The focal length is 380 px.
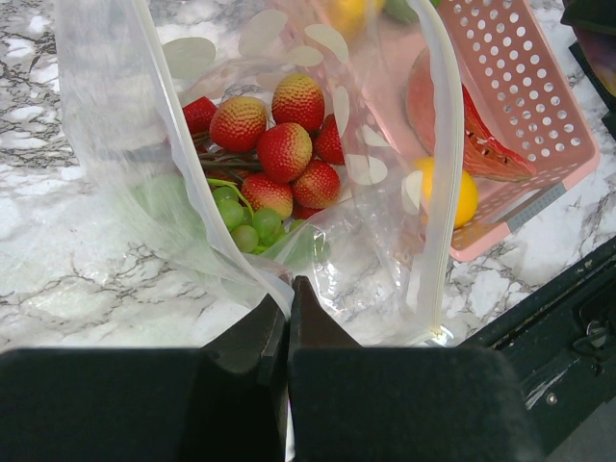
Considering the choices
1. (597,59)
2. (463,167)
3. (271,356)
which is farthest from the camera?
(463,167)

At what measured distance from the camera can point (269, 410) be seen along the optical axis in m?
0.057

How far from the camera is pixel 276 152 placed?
0.244 meters

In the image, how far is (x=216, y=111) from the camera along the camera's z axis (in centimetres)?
25.8

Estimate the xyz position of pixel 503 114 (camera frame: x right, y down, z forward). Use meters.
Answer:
(0.211, -0.133, 0.409)

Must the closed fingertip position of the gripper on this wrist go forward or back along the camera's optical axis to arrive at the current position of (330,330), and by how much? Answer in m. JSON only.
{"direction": "back", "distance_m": 0.060}

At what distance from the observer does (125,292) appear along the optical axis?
287 millimetres

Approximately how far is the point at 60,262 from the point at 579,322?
1.728 feet

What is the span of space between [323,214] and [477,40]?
0.918 ft

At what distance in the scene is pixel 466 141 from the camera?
14.08 inches

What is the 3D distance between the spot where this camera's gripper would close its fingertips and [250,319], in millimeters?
53

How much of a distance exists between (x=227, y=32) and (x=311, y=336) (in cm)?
33.4

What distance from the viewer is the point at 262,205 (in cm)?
25.9

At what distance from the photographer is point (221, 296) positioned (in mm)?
309

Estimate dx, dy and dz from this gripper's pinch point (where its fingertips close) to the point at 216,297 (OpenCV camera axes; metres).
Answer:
(-0.071, 0.032, 0.159)

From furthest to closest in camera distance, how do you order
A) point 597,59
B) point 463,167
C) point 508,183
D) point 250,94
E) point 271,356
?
point 508,183, point 463,167, point 250,94, point 597,59, point 271,356

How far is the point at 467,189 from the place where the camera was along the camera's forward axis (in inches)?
13.13

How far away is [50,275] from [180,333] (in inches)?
4.02

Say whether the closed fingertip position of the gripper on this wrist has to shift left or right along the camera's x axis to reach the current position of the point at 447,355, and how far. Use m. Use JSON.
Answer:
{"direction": "right", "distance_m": 0.019}

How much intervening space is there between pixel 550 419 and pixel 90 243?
478 mm

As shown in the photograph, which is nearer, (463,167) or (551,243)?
(463,167)

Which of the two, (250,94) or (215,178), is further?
(250,94)

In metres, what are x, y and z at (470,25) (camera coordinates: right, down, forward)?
(0.166, -0.220, 0.390)

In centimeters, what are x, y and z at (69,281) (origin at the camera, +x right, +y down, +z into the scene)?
(-17.8, 3.4, 27.5)

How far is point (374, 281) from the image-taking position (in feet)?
1.119

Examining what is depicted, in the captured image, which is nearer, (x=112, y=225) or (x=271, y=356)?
(x=271, y=356)

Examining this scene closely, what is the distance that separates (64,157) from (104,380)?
12.32 inches
